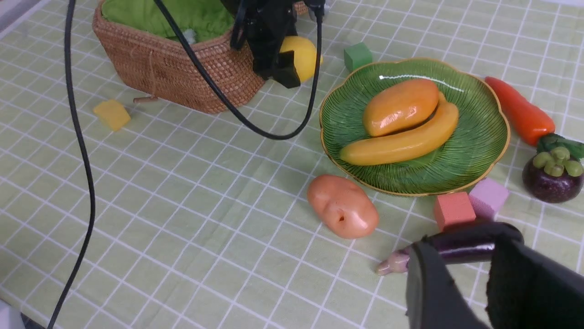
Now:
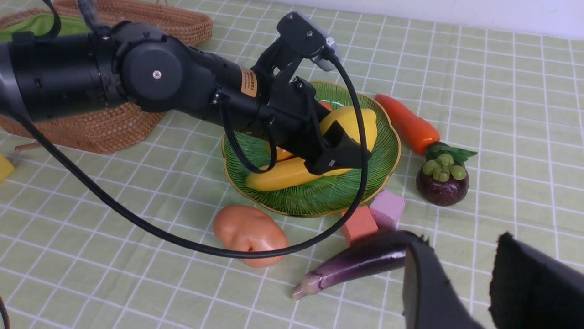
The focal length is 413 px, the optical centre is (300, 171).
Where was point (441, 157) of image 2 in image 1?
[556, 150]
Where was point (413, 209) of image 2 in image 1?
[515, 202]
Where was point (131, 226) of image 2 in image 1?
[230, 183]
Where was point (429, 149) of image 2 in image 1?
[542, 140]
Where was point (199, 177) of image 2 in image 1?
[294, 144]
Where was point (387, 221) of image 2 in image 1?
[487, 211]
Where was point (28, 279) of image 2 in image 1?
[136, 219]
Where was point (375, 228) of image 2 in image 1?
[472, 216]
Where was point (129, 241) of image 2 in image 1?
[227, 197]
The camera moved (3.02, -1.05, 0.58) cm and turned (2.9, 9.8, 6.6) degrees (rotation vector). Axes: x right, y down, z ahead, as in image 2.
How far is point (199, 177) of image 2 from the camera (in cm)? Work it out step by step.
Same point in image 1: (294, 144)
Lens distortion: small
Without the rotation = (294, 144) rotated by (-2.9, -9.8, -6.6) degrees = (221, 170)
Parallax in x = 221 - 199 = 22 px
Pixels from centre = 221 - 300 = -79 px
Depth = (focal length × move right - pixels from centre × move ahead) / parallax = (413 × 3.02 - (-79) × 0.58) / 22 = (1247.26 - (-45.82)) / 22 = 1293.08 / 22 = 58.8 cm
